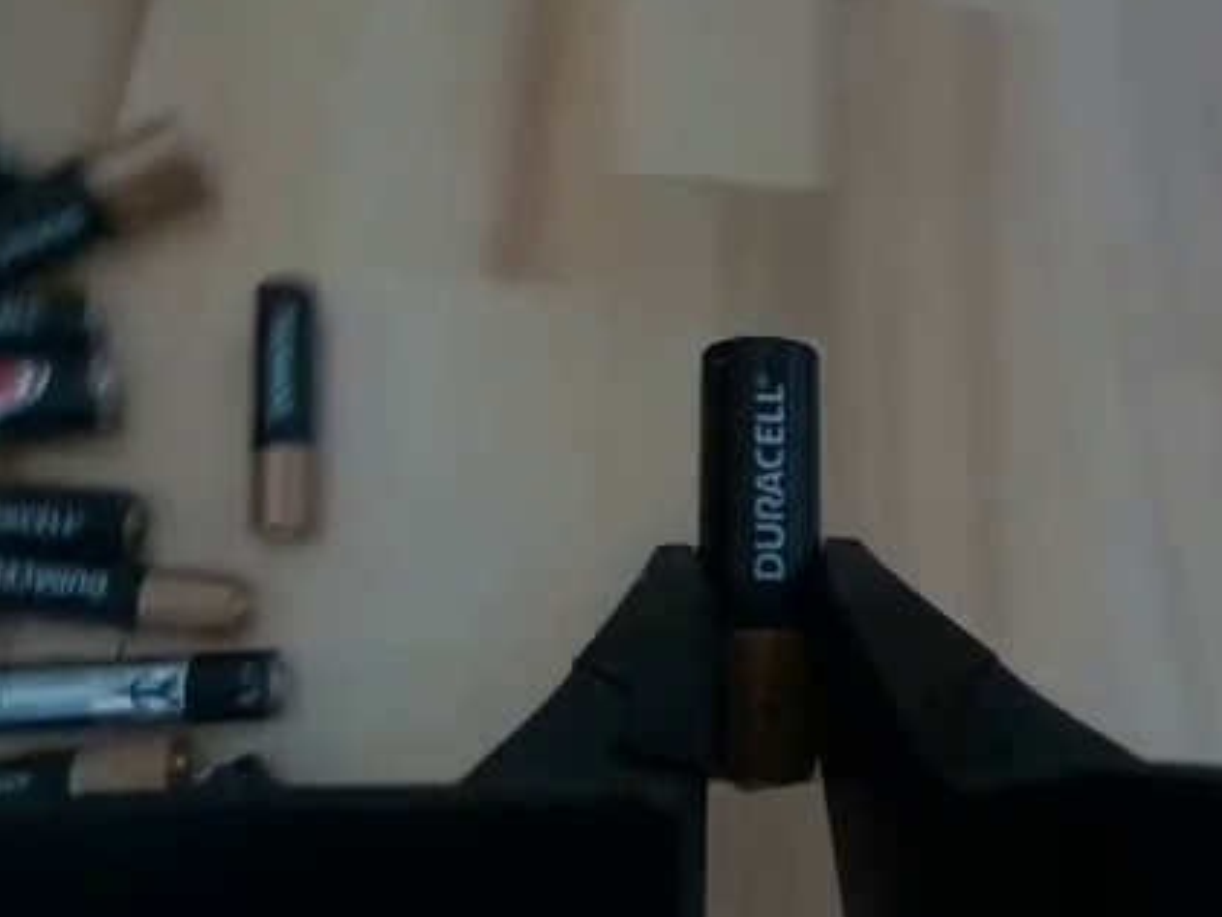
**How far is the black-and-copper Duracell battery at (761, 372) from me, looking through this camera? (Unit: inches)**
4.0 in

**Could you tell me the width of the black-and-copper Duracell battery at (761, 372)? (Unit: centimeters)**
1.2 cm

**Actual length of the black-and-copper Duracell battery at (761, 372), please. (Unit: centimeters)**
4.5 cm

